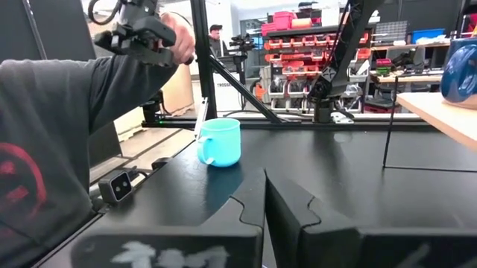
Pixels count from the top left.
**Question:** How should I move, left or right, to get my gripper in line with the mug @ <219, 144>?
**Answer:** Left

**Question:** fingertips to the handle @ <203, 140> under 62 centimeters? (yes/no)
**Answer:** Yes

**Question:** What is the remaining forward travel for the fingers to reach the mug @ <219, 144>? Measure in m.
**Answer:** Around 0.37 meters

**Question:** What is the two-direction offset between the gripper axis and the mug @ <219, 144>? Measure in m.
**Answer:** 0.05 meters left, 0.14 meters down

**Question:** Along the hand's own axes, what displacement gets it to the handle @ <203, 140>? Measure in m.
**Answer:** 0.09 meters left, 0.13 meters down, 0.37 meters forward

